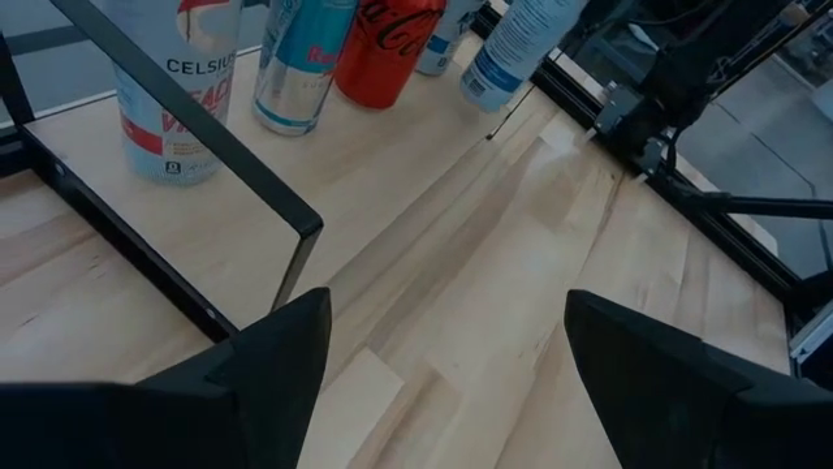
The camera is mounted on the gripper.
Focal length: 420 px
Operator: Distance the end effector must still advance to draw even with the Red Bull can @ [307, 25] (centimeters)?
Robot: 19.2cm
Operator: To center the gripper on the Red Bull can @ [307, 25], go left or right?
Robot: Left
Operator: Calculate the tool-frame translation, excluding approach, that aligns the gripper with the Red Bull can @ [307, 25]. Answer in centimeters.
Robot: Left: 8.0cm, up: 9.1cm
